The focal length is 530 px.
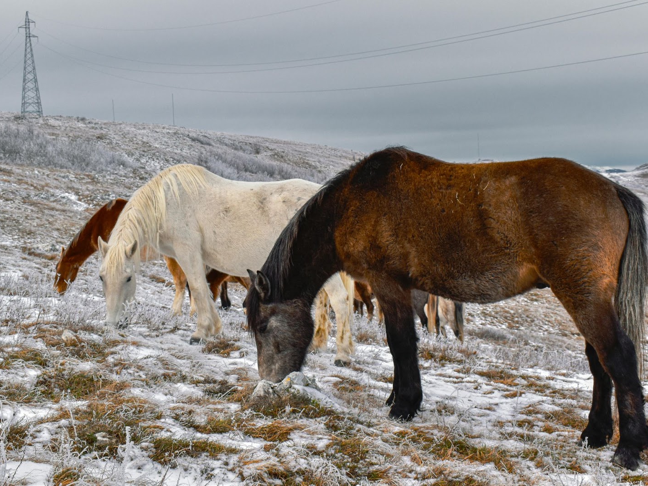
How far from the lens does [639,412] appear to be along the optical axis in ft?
12.2

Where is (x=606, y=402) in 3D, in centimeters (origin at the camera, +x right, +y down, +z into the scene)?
(221, 125, 420)

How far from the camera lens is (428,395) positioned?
17.5 feet

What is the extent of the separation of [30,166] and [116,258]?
18892 millimetres

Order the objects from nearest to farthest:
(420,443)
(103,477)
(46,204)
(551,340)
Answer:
(103,477) < (420,443) < (551,340) < (46,204)

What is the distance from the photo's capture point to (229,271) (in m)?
7.47

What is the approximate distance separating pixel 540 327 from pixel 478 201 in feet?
42.7

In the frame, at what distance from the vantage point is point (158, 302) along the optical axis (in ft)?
34.0

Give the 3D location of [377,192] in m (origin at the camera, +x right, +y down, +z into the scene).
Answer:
(0.48, -0.45, 4.69)

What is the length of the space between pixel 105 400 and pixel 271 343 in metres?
1.64

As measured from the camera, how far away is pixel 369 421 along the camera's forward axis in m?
4.05

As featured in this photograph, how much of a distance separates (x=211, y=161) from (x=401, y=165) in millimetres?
28625

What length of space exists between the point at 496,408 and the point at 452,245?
1897mm

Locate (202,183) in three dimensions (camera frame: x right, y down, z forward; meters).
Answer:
(-1.71, -0.84, 7.39)

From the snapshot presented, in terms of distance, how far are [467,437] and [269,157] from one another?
3895 centimetres

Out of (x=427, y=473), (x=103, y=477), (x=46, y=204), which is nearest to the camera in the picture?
(x=103, y=477)

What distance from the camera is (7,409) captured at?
3397 mm

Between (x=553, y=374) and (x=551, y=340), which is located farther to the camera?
(x=551, y=340)

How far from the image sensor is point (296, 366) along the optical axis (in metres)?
4.95

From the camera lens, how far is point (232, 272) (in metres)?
7.52

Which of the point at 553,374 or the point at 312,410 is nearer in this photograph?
the point at 312,410

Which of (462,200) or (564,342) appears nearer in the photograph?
(462,200)

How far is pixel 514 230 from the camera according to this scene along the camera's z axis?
405 centimetres
